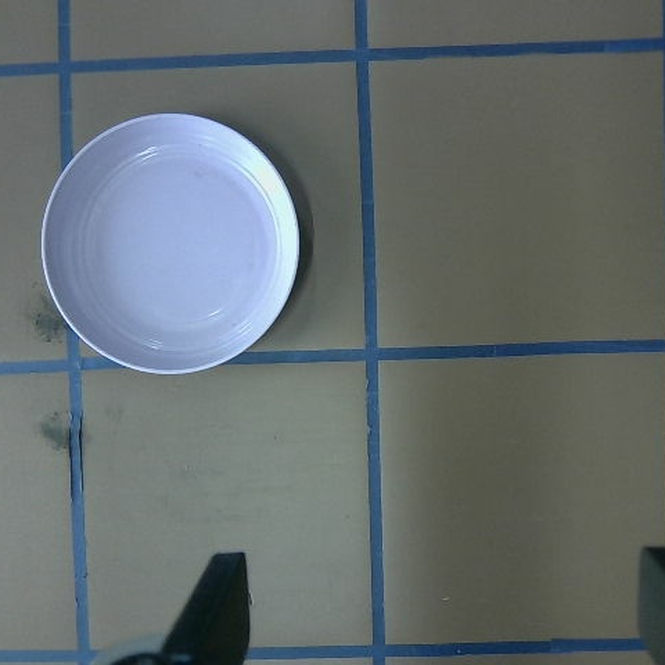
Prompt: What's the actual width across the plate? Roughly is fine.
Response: around 20 centimetres

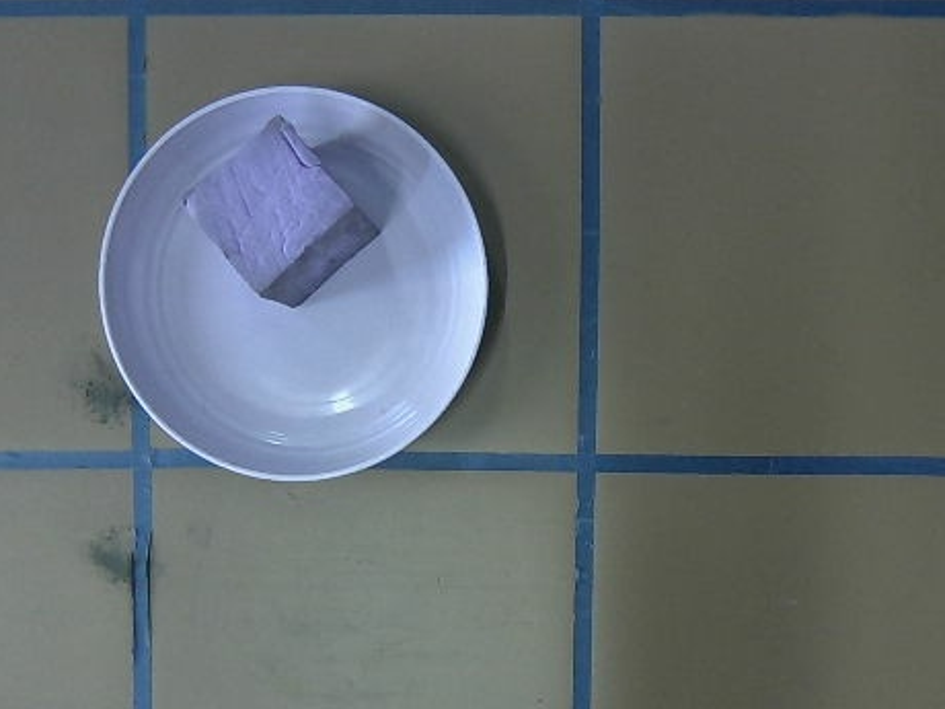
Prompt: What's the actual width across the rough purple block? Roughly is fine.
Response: around 6 centimetres

